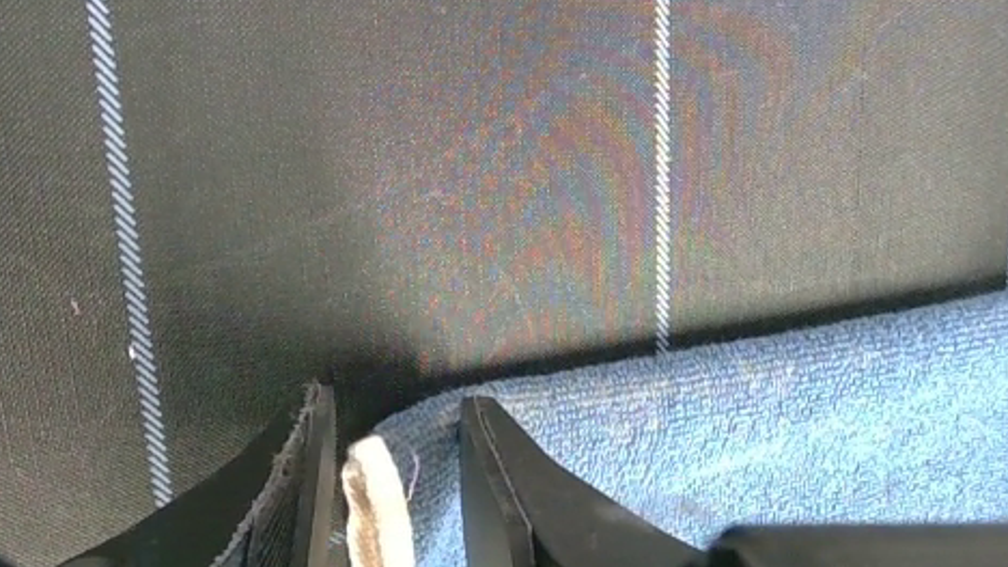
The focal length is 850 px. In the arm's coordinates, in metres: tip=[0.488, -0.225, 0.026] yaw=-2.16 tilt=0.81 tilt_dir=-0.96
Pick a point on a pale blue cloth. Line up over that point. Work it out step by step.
Pale blue cloth: at (950, 410)
Going straight down, the gripper lands at: (383, 408)
Error right in the image ≈ 0.145 m
Error up in the image ≈ -0.014 m
Image right, in the arm's axes = (cos(yaw), sin(yaw)) = (cos(-2.16), sin(-2.16)) = (-0.556, -0.831)
Image up, in the arm's axes = (-sin(yaw), cos(yaw)) = (0.831, -0.556)
Move = error right × image right + error up × image up = 0.145 × (-0.556, -0.831) + (-0.014) × (0.831, -0.556) = (-0.092, -0.113) m
New position = tip + move = (0.488, -0.225) + (-0.092, -0.113) = (0.396, -0.338) m
Distance to move = √((-0.092)² + (-0.113)²) = 0.146 m
Lined up already (within 0.02 m)? 0.146 ≥ 0.02, so no
